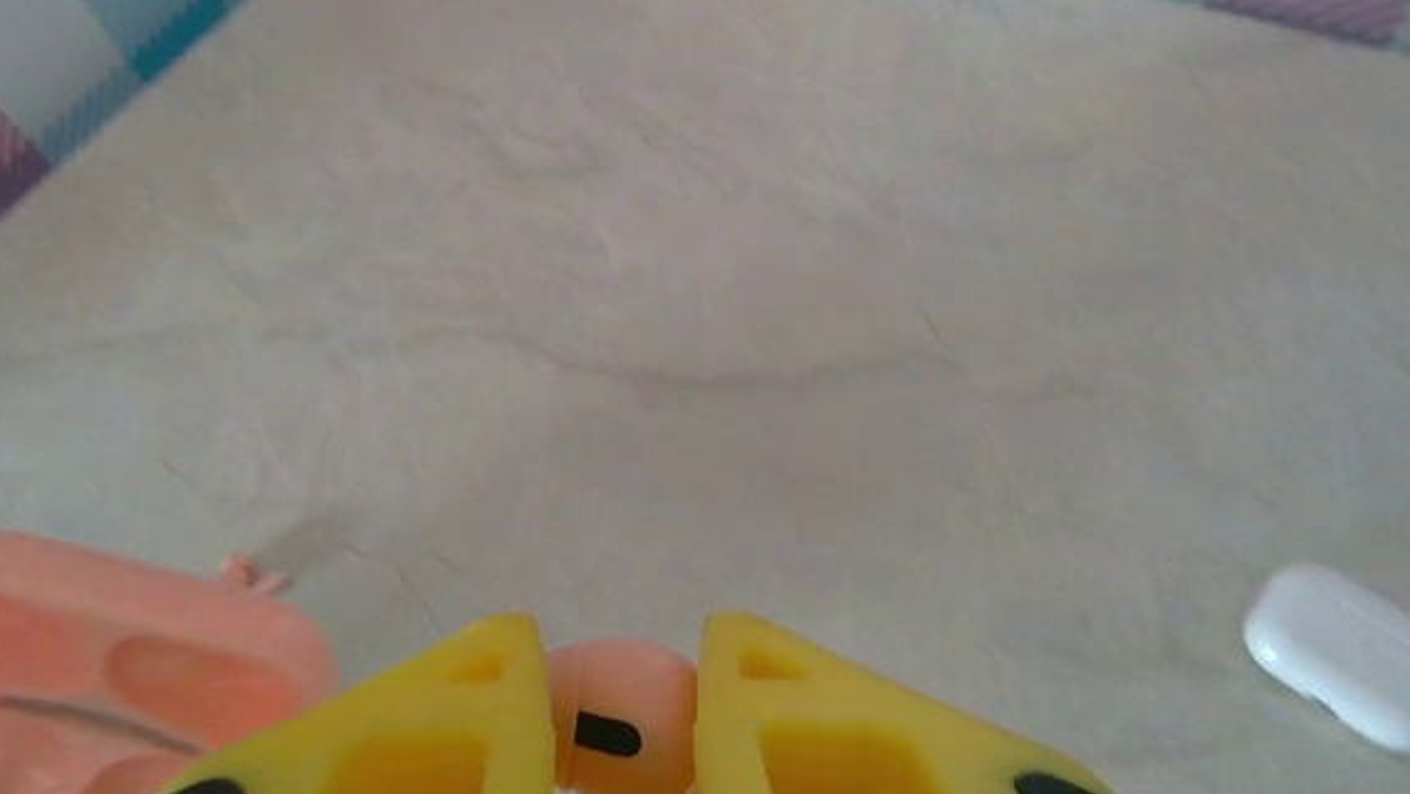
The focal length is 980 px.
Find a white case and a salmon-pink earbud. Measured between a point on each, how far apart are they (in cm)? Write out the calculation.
White case: at (1337, 646), depth ≈ 32.1 cm
Salmon-pink earbud: at (624, 721), depth ≈ 8.7 cm
Offset in the image plane ≈ 25.4 cm
Depth offset = 32.1 − 8.7 = 23.4 cm
Straight-line distance = √(offset in the image plane² + depth offset²) = √(25.4² + 23.4²) = 34.5 cm
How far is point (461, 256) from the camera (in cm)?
50.9
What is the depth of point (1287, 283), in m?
0.421
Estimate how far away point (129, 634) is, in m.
0.117
